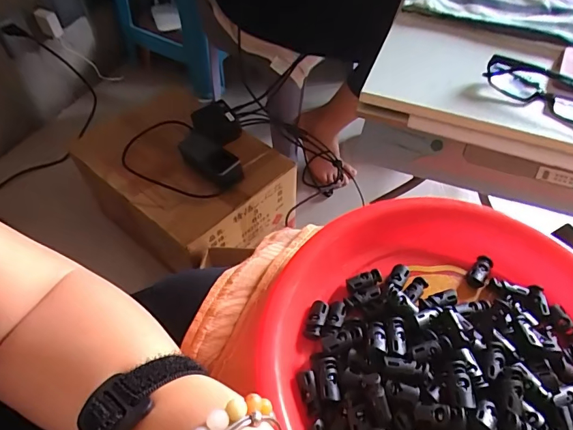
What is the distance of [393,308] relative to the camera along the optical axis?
0.282m

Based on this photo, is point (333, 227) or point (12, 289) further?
point (333, 227)

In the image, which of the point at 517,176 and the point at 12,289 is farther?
the point at 517,176

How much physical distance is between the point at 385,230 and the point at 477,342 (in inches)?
4.26

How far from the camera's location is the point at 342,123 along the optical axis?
3.318 feet

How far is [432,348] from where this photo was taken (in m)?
0.254

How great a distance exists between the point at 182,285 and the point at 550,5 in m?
0.593

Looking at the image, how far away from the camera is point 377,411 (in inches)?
8.96

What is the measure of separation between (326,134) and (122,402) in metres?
0.929

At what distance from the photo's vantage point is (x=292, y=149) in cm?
103.9

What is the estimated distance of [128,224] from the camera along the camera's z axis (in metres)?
0.875

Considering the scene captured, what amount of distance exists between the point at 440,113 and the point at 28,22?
1.045 meters

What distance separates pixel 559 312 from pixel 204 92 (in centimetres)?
111.4

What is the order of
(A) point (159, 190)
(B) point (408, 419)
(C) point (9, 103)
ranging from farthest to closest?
(C) point (9, 103), (A) point (159, 190), (B) point (408, 419)

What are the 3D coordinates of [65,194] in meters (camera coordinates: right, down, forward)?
(-0.547, -0.048, 1.059)

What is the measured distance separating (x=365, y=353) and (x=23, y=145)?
1054 millimetres

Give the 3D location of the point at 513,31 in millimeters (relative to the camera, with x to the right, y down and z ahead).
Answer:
(293, -237, 534)

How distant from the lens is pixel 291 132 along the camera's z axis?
0.974 m

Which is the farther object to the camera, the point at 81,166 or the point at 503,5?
the point at 81,166

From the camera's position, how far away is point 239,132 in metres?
0.856

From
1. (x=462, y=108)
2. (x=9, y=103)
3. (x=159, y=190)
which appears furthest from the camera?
(x=9, y=103)

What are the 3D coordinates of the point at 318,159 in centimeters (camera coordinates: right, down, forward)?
(8.1, -13.7, 103.0)

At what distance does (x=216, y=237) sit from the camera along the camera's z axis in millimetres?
747
